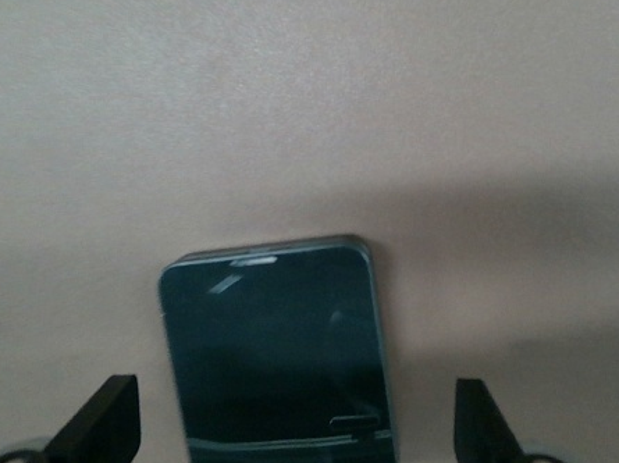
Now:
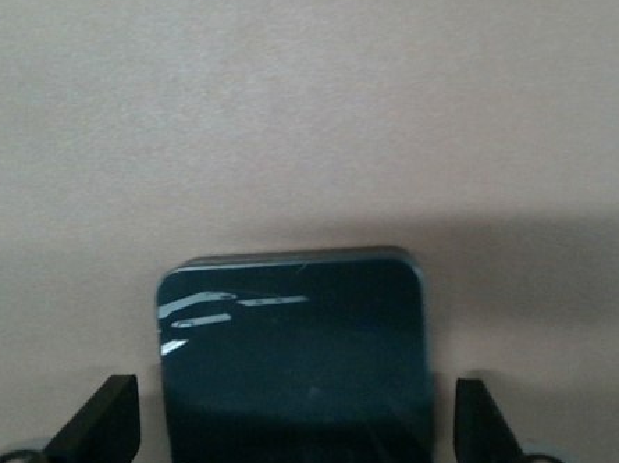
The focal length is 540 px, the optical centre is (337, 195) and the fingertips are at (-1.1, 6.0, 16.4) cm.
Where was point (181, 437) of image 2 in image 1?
[192, 412]
